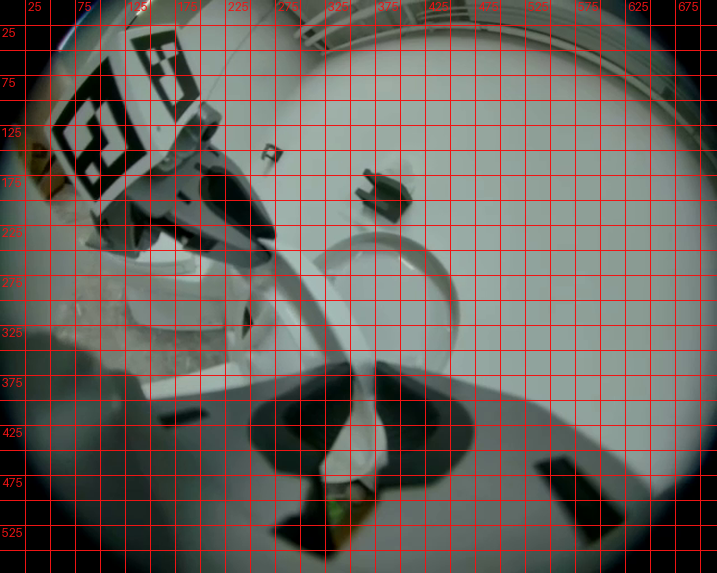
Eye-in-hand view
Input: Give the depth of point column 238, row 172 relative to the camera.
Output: 12.6 centimetres.
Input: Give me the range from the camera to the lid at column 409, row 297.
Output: 31.8 centimetres.
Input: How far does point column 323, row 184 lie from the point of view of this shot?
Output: 73.4 centimetres.
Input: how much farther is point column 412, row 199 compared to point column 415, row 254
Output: 19.1 centimetres.
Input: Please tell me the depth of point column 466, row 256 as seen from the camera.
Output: 42.1 centimetres.
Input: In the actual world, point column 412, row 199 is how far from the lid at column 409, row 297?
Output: 36.5 centimetres.
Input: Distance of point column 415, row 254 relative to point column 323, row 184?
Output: 66.2 centimetres.
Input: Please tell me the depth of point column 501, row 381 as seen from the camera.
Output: 34.1 centimetres.
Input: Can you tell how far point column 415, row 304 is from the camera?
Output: 31.1 centimetres.
